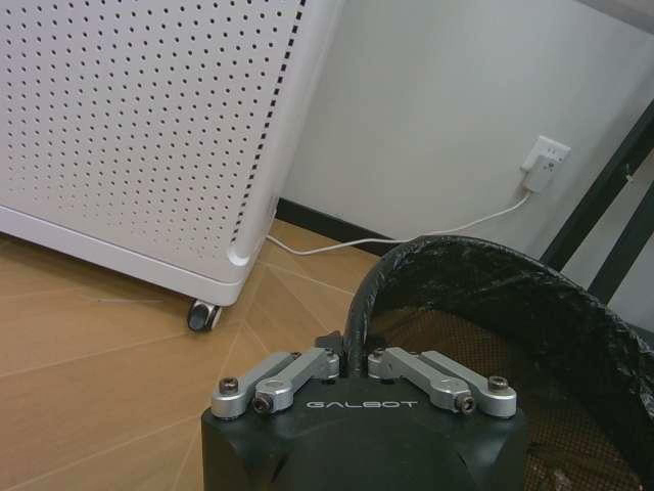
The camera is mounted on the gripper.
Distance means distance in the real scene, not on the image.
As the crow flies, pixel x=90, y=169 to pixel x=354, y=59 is 61.2 centimetres.
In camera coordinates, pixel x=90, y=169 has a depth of 52.4 centimetres.
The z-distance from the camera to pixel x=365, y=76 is 90.6 centimetres.
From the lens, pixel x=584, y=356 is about 27.2 centimetres away.
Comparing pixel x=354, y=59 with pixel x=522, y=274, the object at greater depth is pixel x=354, y=59.
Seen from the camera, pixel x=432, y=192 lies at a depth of 101.7 centimetres.
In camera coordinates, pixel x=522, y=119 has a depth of 92.0 centimetres.
